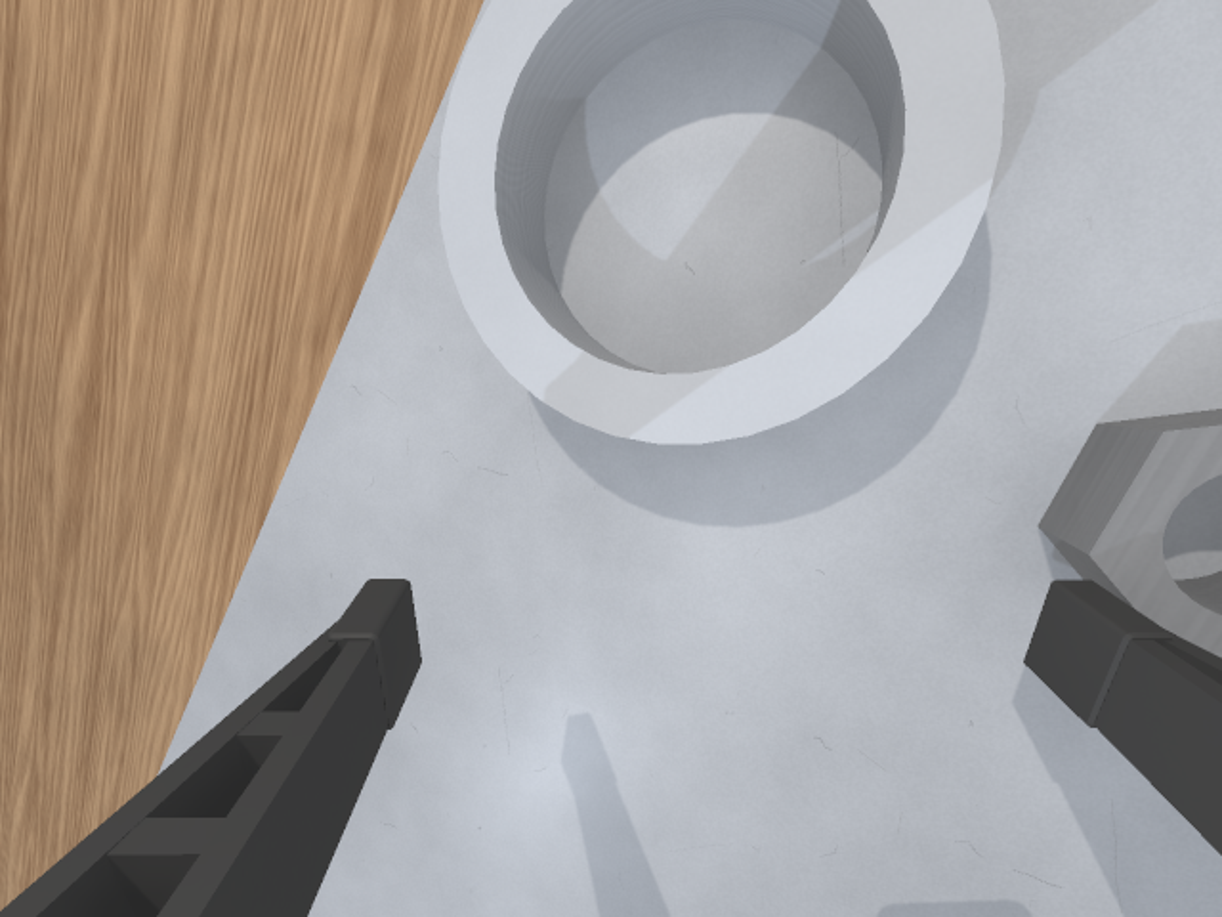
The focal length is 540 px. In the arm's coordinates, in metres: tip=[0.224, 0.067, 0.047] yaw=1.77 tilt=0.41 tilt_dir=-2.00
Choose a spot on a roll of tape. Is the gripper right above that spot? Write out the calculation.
Roll of tape: at (531, 107)
Spot straight below the gripper: (745, 558)
Error right in the picture ~ -0.046 m
Error up in the picture ~ 0.099 m
Picture right, in the arm's axes = (cos(yaw), sin(yaw)) = (cos(1.77), sin(1.77)) = (-0.198, 0.980)
Picture up, in the arm's axes = (-sin(yaw), cos(yaw)) = (-0.980, -0.198)
Move = error right * picture right + error up * picture up = -0.046 * (-0.198, 0.980) + 0.099 * (-0.980, -0.198) = (-0.088, -0.065) m
Target = tip + move = (0.224, 0.067) + (-0.088, -0.065) = (0.136, 0.002) m
Distance to move = sqrt((-0.088)**2 + (-0.065)**2) = 0.109 m
Lined up (within 0.02 m)? 0.109 >= 0.02, so no
